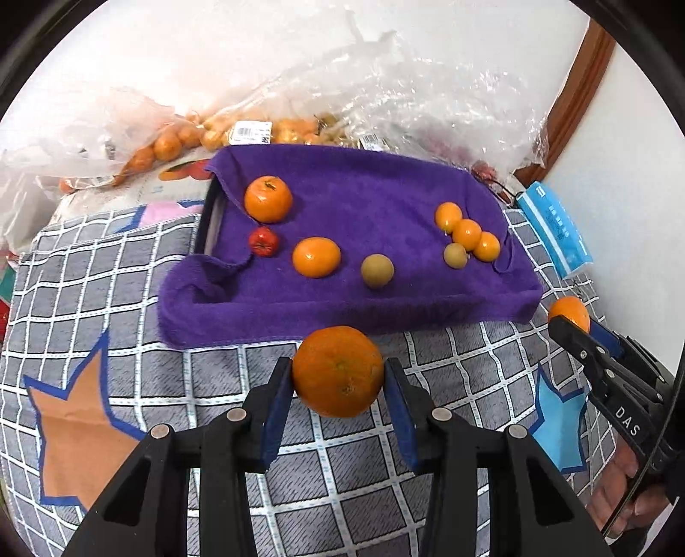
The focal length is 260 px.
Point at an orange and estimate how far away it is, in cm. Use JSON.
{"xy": [336, 364], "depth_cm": 10.3}
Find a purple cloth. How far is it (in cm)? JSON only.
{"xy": [369, 202], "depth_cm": 27.3}
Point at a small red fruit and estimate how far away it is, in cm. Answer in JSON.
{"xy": [262, 240], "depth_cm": 19.5}
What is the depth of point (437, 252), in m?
0.254
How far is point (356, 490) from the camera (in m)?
0.135
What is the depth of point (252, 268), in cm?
20.2
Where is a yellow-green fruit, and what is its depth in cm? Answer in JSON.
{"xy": [376, 268], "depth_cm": 20.1}
